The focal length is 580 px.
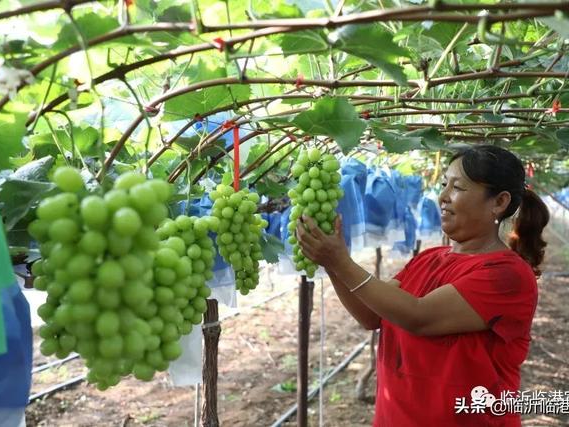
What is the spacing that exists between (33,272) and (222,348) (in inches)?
225

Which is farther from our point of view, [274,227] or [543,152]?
[543,152]

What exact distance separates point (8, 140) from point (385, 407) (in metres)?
1.47

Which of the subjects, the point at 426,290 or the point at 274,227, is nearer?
the point at 426,290

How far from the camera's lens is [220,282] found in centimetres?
212

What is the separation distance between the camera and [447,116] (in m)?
2.16

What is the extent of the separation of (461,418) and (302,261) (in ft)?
2.35

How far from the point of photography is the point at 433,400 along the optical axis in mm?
1814

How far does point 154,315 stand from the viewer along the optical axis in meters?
0.89

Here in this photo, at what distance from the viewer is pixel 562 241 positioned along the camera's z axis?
58.1 ft

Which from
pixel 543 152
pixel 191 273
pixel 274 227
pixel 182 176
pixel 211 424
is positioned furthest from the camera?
pixel 543 152

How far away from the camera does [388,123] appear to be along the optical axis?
215 cm

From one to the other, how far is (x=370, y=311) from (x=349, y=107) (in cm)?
98

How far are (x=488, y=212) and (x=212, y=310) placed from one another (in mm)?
1054

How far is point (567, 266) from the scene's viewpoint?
41.8 feet

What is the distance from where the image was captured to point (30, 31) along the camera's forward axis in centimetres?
129

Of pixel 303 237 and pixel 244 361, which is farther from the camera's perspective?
pixel 244 361

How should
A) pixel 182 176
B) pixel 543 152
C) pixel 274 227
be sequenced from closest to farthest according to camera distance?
pixel 182 176 < pixel 274 227 < pixel 543 152

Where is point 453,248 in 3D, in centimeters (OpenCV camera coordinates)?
(61, 13, 205)

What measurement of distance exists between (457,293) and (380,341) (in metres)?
0.48

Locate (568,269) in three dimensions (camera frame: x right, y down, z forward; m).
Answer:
(6.11, 1.21, 12.26)

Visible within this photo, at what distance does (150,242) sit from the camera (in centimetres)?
79

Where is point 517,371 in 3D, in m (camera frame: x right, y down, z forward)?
(0.78, 0.53, 1.91)
